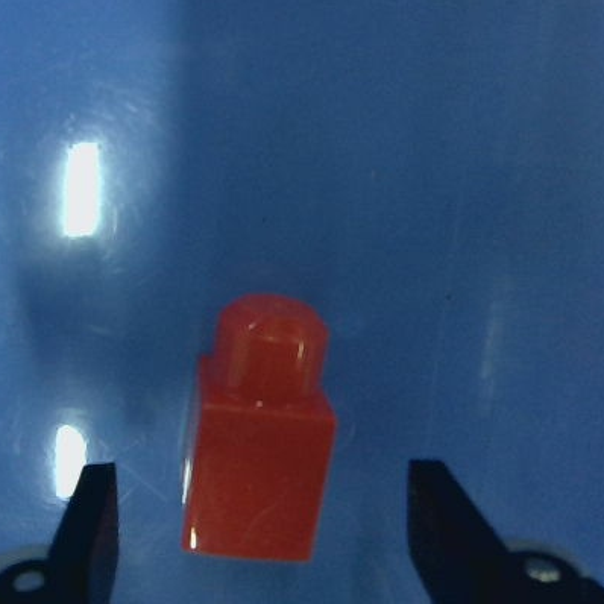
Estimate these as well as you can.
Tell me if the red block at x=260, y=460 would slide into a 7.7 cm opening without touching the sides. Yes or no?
Yes.
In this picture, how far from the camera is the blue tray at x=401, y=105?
Measured from the camera, the blue tray at x=401, y=105 is 18.1 cm away.
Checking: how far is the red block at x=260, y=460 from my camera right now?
The red block at x=260, y=460 lies at roughly 16.7 cm from the camera.
